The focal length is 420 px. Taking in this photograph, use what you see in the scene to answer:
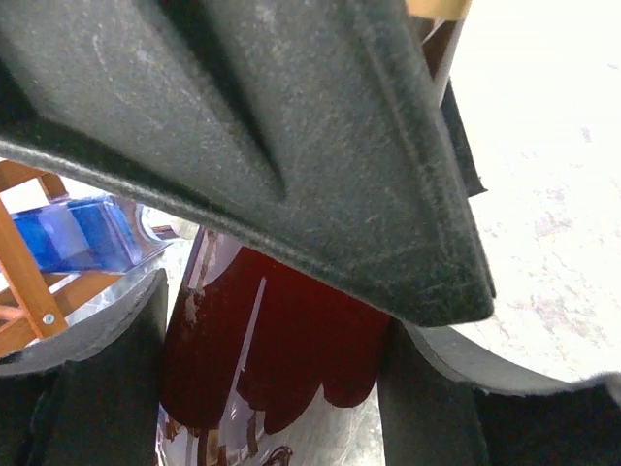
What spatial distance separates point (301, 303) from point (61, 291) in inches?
11.55

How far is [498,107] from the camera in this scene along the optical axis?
24.9 cm

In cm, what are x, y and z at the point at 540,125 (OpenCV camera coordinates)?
(12.6, -5.9, 23.2)

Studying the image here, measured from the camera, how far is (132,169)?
61mm

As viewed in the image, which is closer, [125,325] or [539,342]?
[125,325]

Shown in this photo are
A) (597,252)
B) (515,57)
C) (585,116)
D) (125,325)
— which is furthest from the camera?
(515,57)

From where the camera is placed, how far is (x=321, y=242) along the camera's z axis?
6.2cm

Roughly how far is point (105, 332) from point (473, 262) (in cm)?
7.5

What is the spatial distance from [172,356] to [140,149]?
6.2 cm

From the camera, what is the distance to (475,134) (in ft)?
0.826

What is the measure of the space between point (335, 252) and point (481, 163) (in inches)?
8.26

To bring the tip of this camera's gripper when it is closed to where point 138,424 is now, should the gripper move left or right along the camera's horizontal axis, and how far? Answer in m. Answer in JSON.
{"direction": "left", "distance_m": 0.028}

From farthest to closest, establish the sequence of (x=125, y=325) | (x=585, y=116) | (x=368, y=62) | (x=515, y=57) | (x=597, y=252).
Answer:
(x=515, y=57)
(x=585, y=116)
(x=597, y=252)
(x=125, y=325)
(x=368, y=62)

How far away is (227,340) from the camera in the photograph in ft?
0.312

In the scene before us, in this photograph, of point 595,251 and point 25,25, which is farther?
point 595,251

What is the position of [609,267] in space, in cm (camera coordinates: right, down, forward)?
(13.7, 1.6, 19.5)

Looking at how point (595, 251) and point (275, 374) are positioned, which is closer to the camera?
point (275, 374)

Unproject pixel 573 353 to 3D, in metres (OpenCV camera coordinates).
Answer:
(0.119, 0.055, 0.191)

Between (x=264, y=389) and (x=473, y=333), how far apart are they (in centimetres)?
15.5

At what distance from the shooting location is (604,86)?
220 mm

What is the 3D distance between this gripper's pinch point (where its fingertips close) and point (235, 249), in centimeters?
5.8

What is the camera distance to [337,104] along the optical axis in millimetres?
50

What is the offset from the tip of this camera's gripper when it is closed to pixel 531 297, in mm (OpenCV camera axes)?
(119, 13, 60)

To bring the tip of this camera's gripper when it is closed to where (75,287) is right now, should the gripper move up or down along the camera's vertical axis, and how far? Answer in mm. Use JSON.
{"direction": "down", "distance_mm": 25}

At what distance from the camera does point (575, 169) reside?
0.215 metres

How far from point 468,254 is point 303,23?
36 millimetres

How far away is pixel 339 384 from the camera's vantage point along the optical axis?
0.103 metres
